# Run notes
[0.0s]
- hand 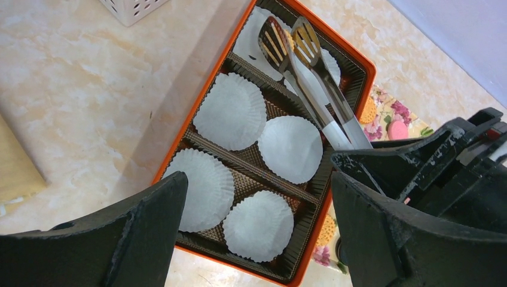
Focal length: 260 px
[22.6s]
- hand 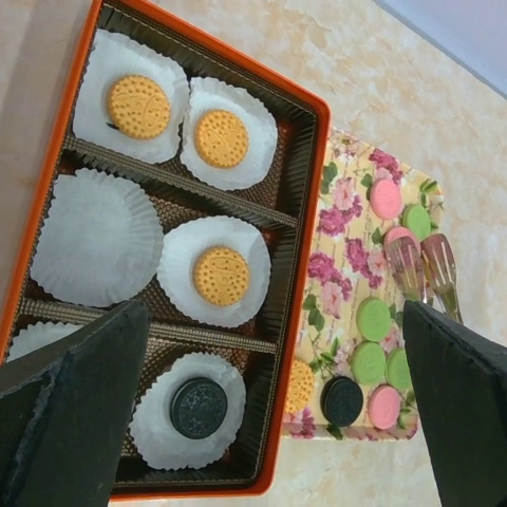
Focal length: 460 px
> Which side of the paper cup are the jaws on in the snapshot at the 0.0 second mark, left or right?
right
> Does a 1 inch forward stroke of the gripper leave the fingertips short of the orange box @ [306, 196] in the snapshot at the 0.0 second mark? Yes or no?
yes
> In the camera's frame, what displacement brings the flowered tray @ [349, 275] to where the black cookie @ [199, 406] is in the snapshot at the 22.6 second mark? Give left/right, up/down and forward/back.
left 5.3 inches, down 3.8 inches and back 4.4 inches
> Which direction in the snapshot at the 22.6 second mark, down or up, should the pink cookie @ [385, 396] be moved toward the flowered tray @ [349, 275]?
up
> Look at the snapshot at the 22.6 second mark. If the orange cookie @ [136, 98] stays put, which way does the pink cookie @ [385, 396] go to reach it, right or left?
left
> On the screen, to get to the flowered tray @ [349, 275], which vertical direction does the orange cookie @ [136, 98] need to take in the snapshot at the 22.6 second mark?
down
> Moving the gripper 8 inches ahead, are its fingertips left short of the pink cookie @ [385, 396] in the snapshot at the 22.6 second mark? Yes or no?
no
